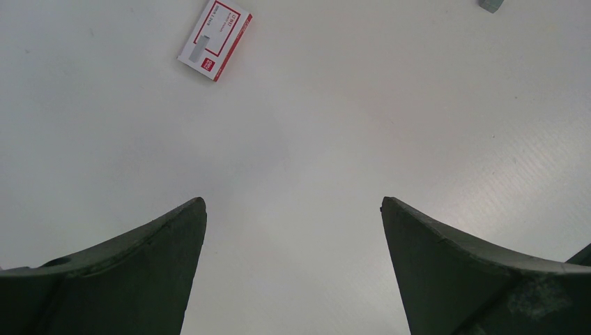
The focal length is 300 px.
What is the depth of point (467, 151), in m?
0.263
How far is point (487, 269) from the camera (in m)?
0.068
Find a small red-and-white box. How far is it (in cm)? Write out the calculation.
Position in the image: (224, 20)
Edges: (196, 26), (234, 47)
Size in the image = √((234 - 196)² + (47 - 26)²) = 43 px
True size ≈ 4.1 cm
Distance = focal length × true size / size in the image = 300 × 4.1 / 43 = 28.6 cm
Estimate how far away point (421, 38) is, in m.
0.264
